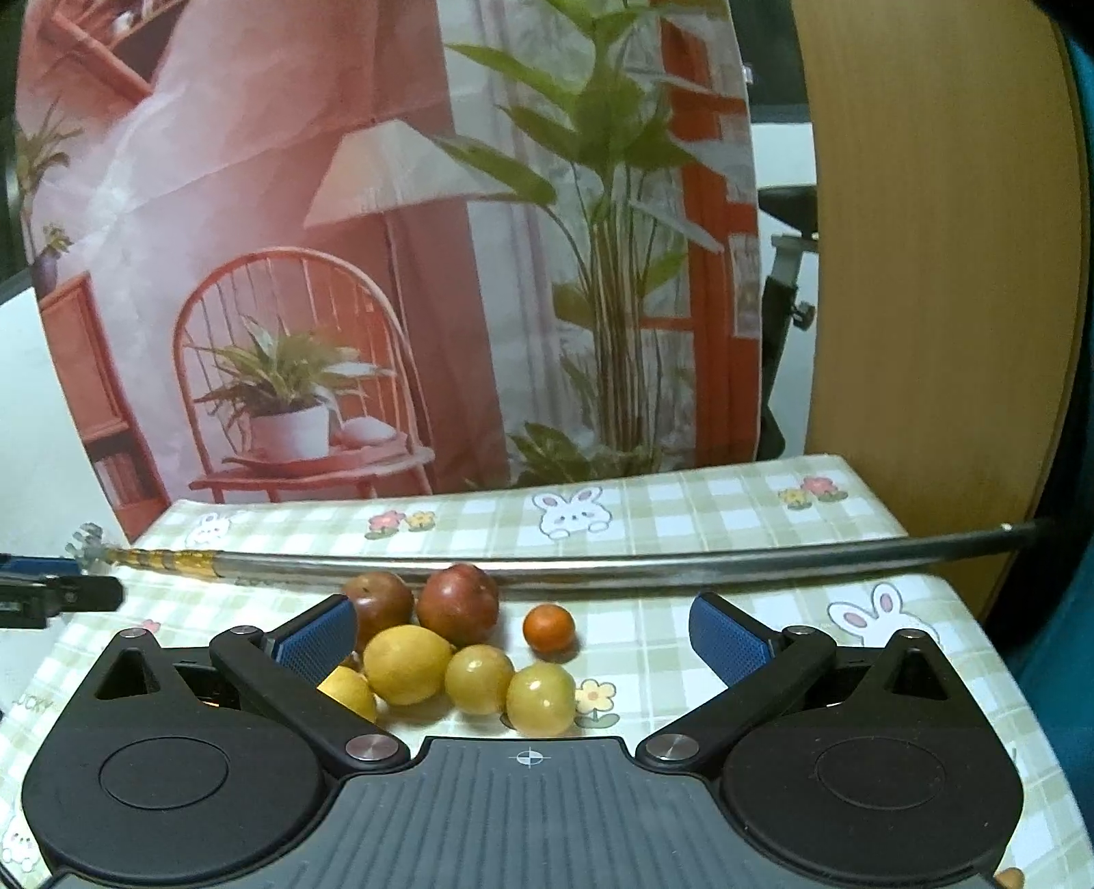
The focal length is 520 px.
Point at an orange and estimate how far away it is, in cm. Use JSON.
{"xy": [548, 625], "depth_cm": 35.0}
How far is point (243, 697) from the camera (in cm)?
6.8
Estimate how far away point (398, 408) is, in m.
0.728
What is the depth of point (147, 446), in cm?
74.2
